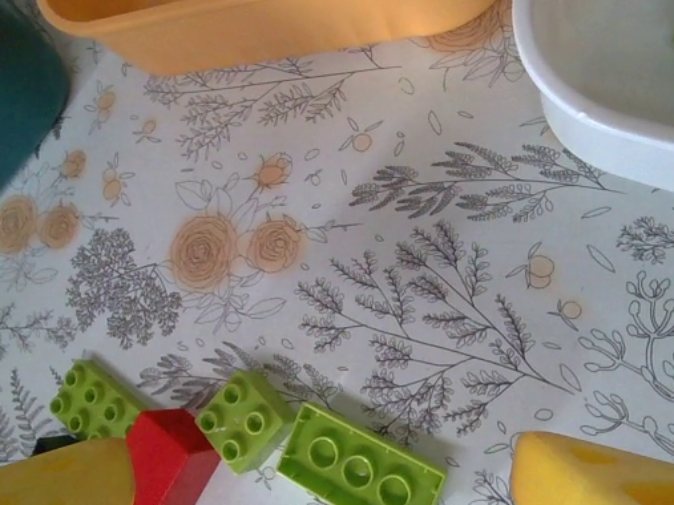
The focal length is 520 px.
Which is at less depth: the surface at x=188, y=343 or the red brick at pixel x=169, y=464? the red brick at pixel x=169, y=464
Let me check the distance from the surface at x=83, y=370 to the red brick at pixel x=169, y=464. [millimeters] 86 mm
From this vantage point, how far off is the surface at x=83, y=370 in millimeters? 264 mm
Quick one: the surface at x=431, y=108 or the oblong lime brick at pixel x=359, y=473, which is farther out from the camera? the surface at x=431, y=108
